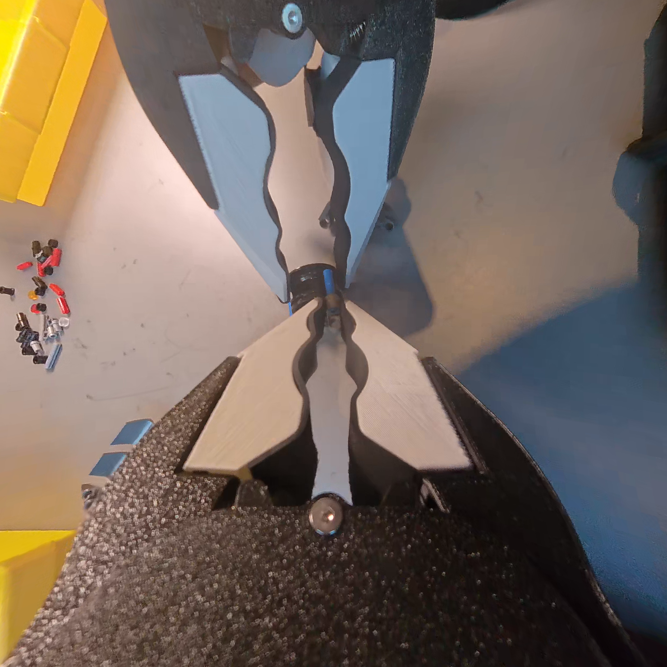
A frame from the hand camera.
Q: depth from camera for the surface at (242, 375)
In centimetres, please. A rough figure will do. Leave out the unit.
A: 9
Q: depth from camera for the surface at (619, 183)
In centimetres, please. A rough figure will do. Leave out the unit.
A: 14
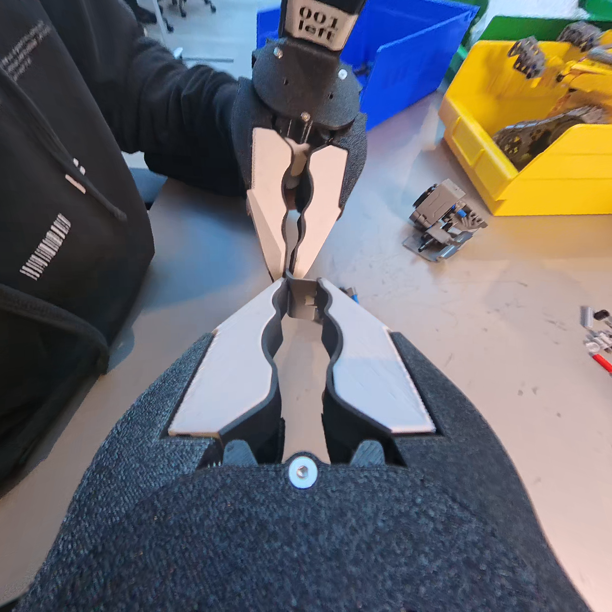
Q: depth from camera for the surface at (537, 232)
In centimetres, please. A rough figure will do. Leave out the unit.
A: 29
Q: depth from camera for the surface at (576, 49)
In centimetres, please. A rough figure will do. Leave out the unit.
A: 32
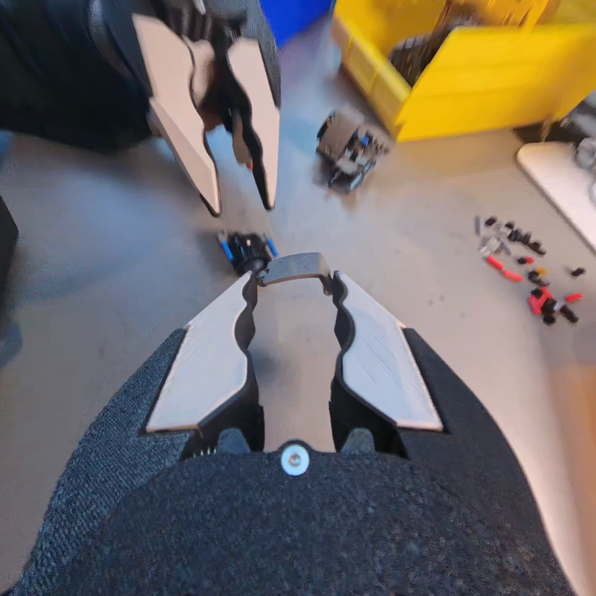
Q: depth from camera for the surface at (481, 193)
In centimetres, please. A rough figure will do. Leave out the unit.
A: 28
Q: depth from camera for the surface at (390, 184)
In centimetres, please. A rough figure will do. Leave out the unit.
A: 27
